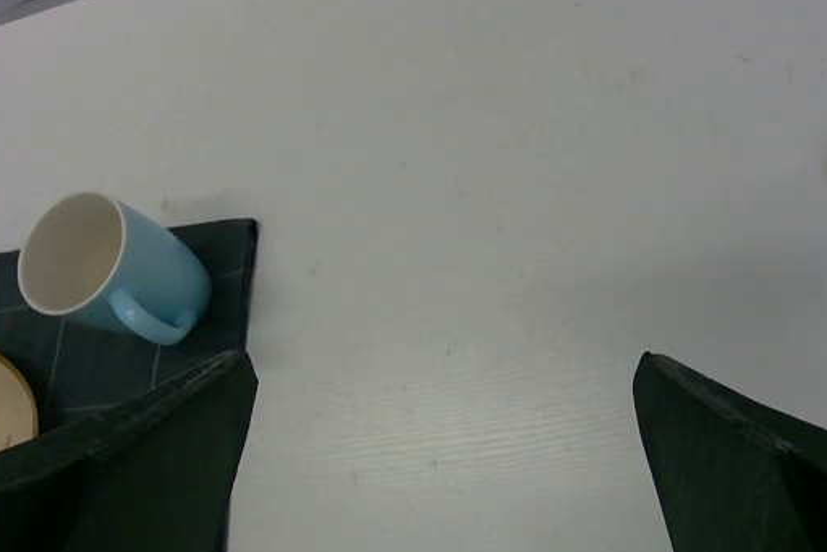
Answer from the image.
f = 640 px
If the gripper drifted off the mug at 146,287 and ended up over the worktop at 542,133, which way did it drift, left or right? Right
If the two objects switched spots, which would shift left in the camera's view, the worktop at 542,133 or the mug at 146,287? The worktop
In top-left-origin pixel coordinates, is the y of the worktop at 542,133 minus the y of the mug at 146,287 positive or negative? Negative
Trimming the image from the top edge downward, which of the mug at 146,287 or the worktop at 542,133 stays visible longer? The mug
